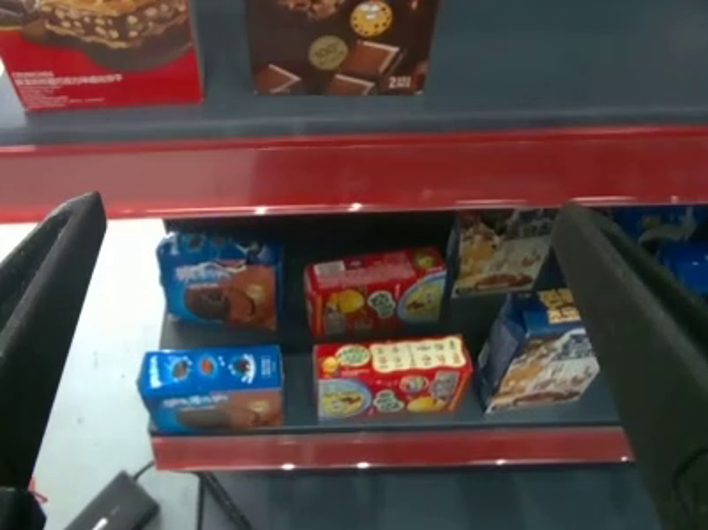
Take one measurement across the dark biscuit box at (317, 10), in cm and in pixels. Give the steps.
Physical span ≈ 8.1 cm
Endpoints: (248, 10), (436, 10)
Span in the image = 436 − 248 = 188 px
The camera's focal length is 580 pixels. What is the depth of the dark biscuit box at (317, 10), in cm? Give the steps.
Depth = focal length × physical span ÷ span in the image = 580 × 8.1 ÷ 188 = 25.0 cm
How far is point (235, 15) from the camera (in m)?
0.329
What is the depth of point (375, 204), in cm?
29.0
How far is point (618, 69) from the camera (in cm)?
29.8
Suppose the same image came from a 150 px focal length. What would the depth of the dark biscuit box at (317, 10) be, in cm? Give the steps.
Depth = focal length × physical span ÷ span in the image = 150 × 8.1 ÷ 188 = 6.5 cm
